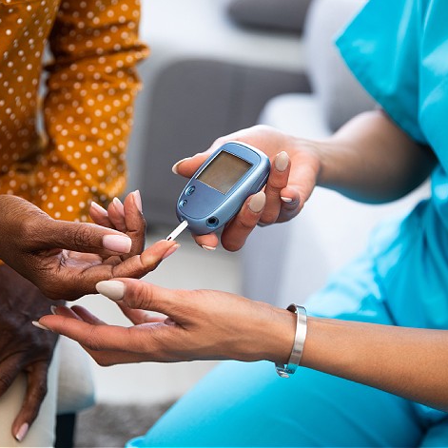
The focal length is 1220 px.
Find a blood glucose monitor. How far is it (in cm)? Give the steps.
Position in the image: (221, 187)
Edge pixels: (169, 239), (259, 150)
Size in the image = √((259 - 169)² + (239 - 150)²) = 127 px
Physical size ≈ 9.2 cm
Depth = focal length × physical size / size in the image = 1220 × 9.2 / 127 = 88.4 cm
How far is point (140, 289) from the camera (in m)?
0.82
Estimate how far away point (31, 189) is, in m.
1.07
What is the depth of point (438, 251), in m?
1.01
